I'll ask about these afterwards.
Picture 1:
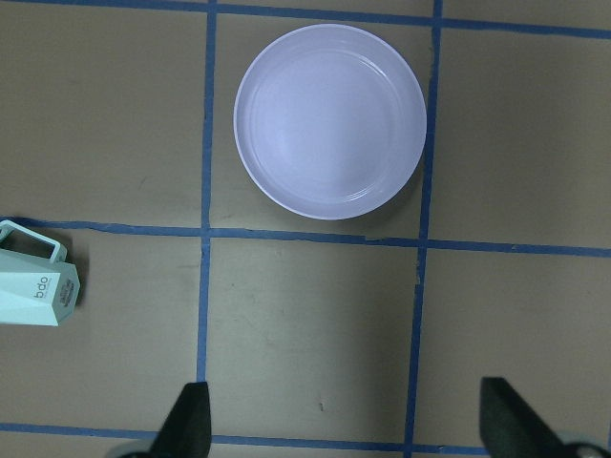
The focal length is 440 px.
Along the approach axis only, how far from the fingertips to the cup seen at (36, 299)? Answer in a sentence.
Projected onto the approach axis, the distance from the fingertips to the cup seen at (36, 299) comes to 10.5 in.
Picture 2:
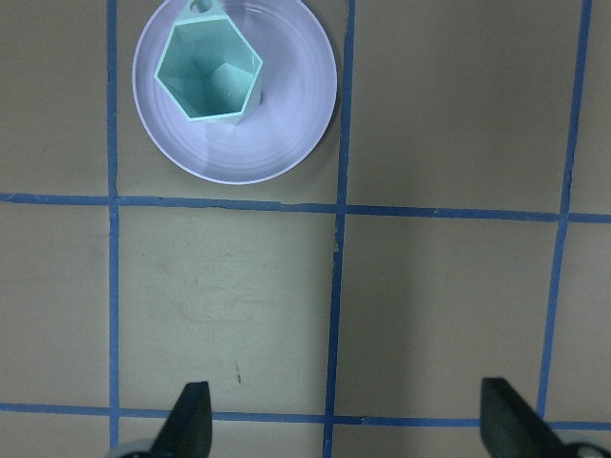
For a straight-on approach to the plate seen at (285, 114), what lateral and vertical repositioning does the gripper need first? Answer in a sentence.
Pointing the fingers straight at the plate seen at (285, 114) calls for a shift of 1.5 in to the left and 5.6 in up.
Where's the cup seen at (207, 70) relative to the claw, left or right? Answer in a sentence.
The cup seen at (207, 70) is positioned to the gripper's left.
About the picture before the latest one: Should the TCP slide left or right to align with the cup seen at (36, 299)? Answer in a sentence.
Horizontally, the cup seen at (36, 299) is offset from the gripper to the left.
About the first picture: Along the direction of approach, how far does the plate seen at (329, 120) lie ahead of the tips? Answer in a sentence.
The forward distance from the fingertips along the approach axis to the plate seen at (329, 120) is 13.3 in.
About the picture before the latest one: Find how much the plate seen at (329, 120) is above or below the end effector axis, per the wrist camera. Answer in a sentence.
The up/down move of the end effector in its own frame that lines it up with the plate seen at (329, 120) is 5.5 in up.
